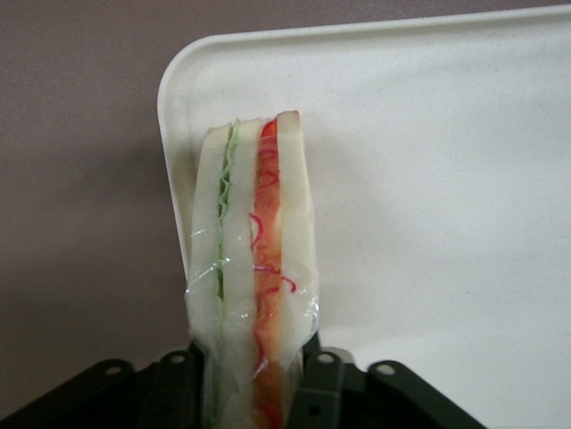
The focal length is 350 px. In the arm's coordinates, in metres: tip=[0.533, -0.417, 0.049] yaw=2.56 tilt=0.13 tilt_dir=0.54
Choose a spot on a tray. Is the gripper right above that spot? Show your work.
Tray: at (428, 178)
Spot straight below the gripper: (262, 330)
Offset right in the picture ≈ 0.086 m
Offset up in the picture ≈ 0.065 m
Picture right, in the arm's axes = (cos(yaw), sin(yaw)) = (cos(2.56), sin(2.56)) = (-0.836, 0.549)
Picture up, in the arm's axes = (-sin(yaw), cos(yaw)) = (-0.549, -0.836)
Move = offset right × picture right + offset up × picture up = 0.086 × (-0.836, 0.549) + 0.065 × (-0.549, -0.836) = (-0.108, -0.007) m
New position = tip + move = (0.533, -0.417) + (-0.108, -0.007) = (0.425, -0.424) m
Length of the move = √((-0.108)² + (-0.007)²) = 0.108 m
Lined up (within 0.02 m)? 0.108 ≥ 0.02, so no
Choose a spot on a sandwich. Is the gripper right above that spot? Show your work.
Sandwich: at (254, 268)
Spot straight below the gripper: (262, 330)
Offset right in the picture ≈ 0.001 m
Offset up in the picture ≈ 0.042 m
Picture right, in the arm's axes = (cos(yaw), sin(yaw)) = (cos(2.56), sin(2.56)) = (-0.836, 0.549)
Picture up, in the arm's axes = (-sin(yaw), cos(yaw)) = (-0.549, -0.836)
Move = offset right × picture right + offset up × picture up = 0.001 × (-0.836, 0.549) + 0.042 × (-0.549, -0.836) = (-0.024, -0.035) m
New position = tip + move = (0.533, -0.417) + (-0.024, -0.035) = (0.509, -0.452) m
Length of the move = √((-0.024)² + (-0.035)²) = 0.042 m
Lined up (within 0.02 m)? 0.042 ≥ 0.02, so no
